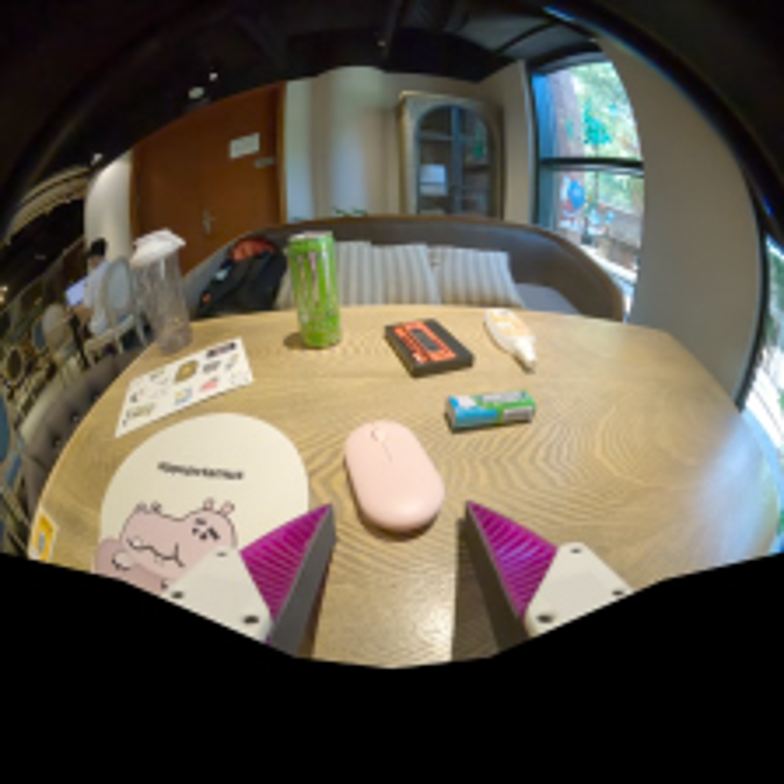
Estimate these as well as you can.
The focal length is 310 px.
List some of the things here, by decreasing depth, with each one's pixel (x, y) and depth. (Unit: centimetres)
1. glass door cabinet: [449, 148]; 186.5 cm
2. striped cushion: [351, 257]; 113.2 cm
3. black backpack: [246, 285]; 109.3 cm
4. striped cushion: [460, 274]; 108.5 cm
5. striped cushion: [407, 278]; 106.8 cm
6. black and red cassette: [425, 348]; 36.4 cm
7. white sticker sheet: [166, 390]; 33.4 cm
8. green beverage can: [313, 253]; 32.4 cm
9. clear plastic cup: [155, 257]; 32.2 cm
10. blue and green pack: [498, 407]; 26.2 cm
11. round white mouse pad: [194, 488]; 20.9 cm
12. pink computer mouse: [397, 488]; 19.9 cm

